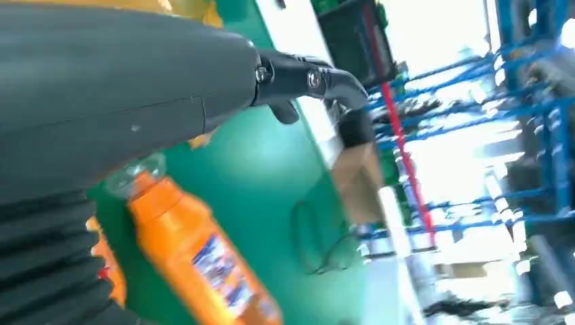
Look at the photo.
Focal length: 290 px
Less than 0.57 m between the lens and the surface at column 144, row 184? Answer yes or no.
yes
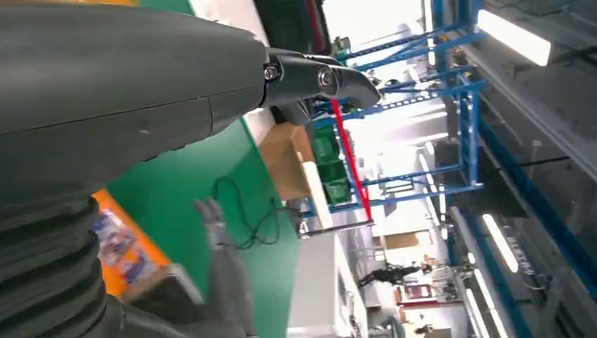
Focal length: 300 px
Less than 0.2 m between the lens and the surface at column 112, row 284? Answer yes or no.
no
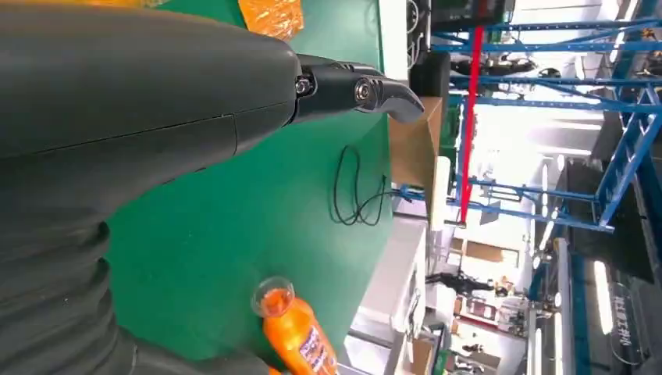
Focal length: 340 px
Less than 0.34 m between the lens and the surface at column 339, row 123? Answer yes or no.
no
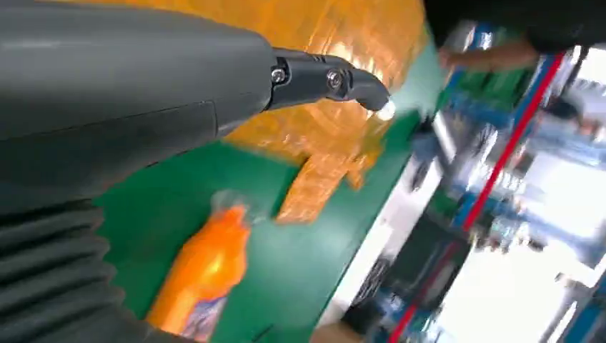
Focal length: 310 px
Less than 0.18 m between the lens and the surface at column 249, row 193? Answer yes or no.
no
